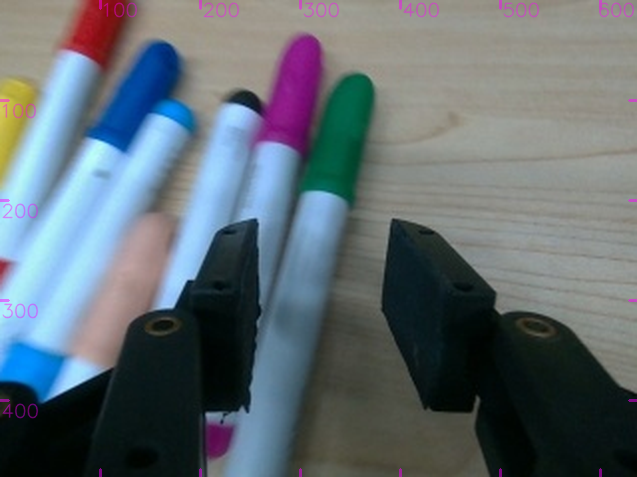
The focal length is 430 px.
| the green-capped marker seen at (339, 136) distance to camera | 5 inches. |
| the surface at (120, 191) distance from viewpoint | 5 inches. |
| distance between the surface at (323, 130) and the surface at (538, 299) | 3 inches. |
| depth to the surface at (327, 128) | 5 inches. |
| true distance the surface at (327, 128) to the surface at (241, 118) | 1 inch. |
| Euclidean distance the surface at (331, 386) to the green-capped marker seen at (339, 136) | 3 inches. |
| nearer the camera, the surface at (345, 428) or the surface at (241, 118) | The surface at (345, 428). |
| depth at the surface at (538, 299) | 5 inches. |
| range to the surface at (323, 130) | 5 inches. |
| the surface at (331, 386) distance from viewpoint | 5 inches. |
